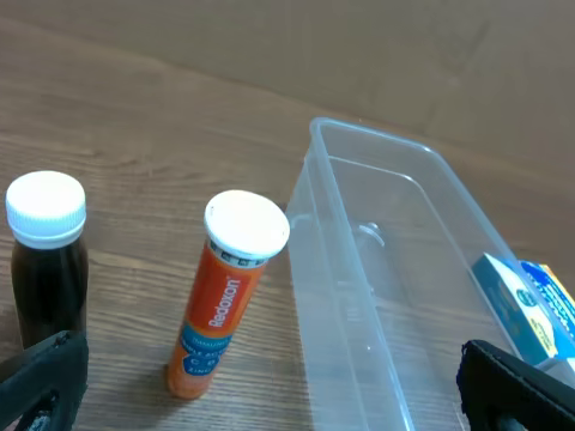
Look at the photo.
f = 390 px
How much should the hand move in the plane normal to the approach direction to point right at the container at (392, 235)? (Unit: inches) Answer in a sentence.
To line the gripper up with the container at (392, 235) in its own frame, it should move 4.9 in right and 4.9 in down.
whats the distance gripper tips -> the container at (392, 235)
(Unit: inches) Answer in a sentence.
The separation between the fingertips and the container at (392, 235) measures 13.2 in.
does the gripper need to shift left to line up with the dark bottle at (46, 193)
yes
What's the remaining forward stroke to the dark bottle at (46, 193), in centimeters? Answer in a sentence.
In the pointing direction, the distance still to close between the jaws and the dark bottle at (46, 193) is 7.5 cm.
